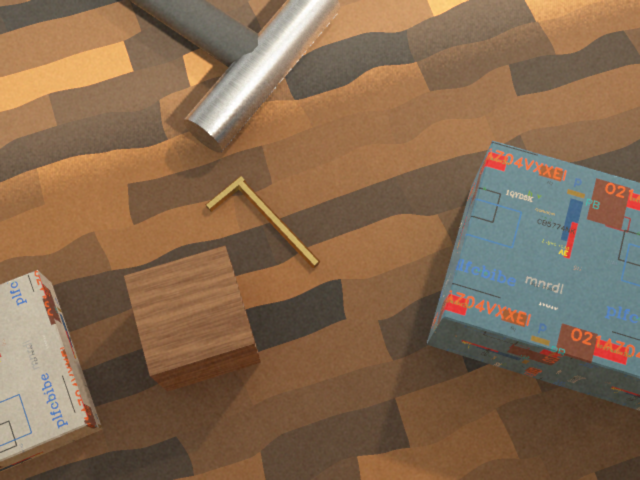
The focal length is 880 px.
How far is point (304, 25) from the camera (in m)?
0.49
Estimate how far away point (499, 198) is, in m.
0.42
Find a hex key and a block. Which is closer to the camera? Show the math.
Hex key: pixel (266, 214), depth ≈ 47.9 cm
Block: pixel (191, 319), depth ≈ 41.4 cm
Comparison: 41.4 < 47.9
Closer: block
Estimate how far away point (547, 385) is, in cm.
45.5
